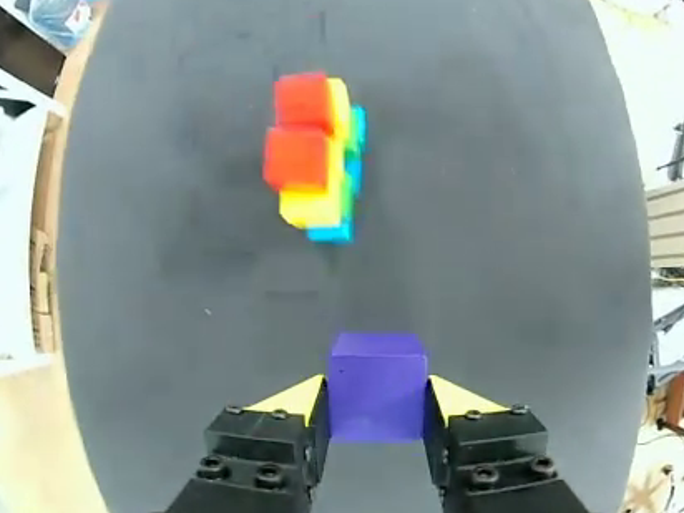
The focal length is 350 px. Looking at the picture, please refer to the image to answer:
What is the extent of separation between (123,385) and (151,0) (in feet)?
1.613

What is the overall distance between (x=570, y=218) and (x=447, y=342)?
0.164 meters

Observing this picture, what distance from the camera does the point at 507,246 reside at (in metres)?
0.279

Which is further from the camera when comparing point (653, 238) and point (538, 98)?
point (653, 238)

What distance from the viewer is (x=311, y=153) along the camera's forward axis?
7.02 inches

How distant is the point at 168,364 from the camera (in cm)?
30.5

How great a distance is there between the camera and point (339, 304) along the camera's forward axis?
292 mm

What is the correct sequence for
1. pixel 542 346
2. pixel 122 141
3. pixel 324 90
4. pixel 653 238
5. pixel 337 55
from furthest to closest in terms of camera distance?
pixel 653 238 → pixel 122 141 → pixel 337 55 → pixel 542 346 → pixel 324 90

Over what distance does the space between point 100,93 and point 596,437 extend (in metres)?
0.703

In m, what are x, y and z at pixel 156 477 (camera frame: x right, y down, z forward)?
(-0.219, 0.252, 0.301)

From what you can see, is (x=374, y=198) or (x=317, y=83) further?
(x=374, y=198)

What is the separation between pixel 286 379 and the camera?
29.3cm

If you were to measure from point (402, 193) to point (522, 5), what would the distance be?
27.9 cm

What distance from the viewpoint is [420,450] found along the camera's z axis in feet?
0.904

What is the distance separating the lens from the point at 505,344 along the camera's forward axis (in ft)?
0.904

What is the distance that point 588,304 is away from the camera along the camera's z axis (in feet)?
0.879

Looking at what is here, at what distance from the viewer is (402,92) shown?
294mm

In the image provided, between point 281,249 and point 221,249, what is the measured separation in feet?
0.188

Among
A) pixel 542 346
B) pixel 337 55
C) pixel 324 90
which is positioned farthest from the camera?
pixel 337 55

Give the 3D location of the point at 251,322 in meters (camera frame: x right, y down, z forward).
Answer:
(-0.080, 0.058, 0.298)

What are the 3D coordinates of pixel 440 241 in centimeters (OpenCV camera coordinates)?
(8.3, -1.2, 28.5)

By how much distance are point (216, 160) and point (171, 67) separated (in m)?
0.145

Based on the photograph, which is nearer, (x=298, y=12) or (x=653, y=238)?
(x=298, y=12)
